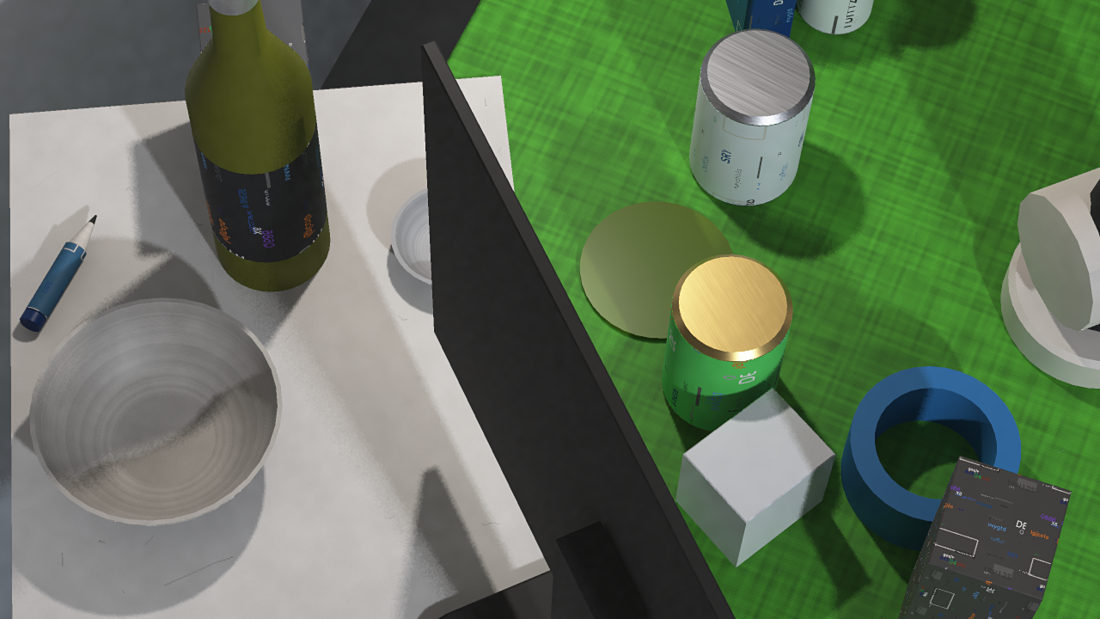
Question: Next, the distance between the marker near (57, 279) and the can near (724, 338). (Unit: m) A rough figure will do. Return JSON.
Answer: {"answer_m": 0.4}

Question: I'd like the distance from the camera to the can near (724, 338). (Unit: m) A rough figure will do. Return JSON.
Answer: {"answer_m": 1.5}

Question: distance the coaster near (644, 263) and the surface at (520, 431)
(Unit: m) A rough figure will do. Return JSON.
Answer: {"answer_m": 0.3}

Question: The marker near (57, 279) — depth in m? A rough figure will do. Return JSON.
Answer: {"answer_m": 1.6}

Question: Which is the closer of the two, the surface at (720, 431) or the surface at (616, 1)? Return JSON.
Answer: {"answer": "surface at (720, 431)"}

